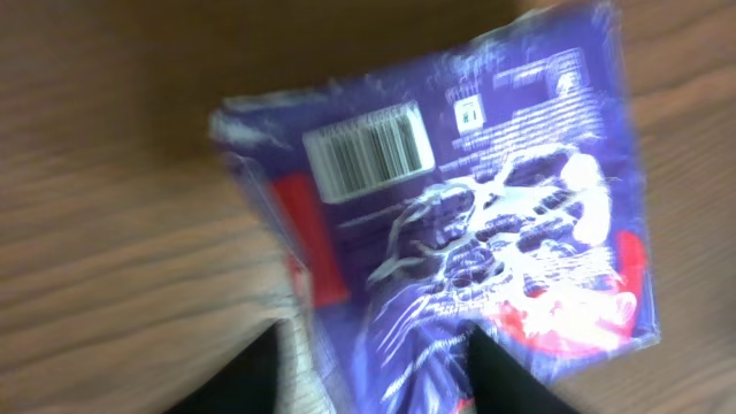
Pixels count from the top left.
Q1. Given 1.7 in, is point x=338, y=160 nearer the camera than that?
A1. no

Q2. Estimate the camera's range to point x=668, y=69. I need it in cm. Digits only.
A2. 18.6

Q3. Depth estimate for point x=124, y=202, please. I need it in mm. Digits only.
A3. 141

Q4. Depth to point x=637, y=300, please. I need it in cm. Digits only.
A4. 13.2

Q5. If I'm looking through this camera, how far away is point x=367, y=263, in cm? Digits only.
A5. 10.5

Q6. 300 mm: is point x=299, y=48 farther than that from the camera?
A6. no

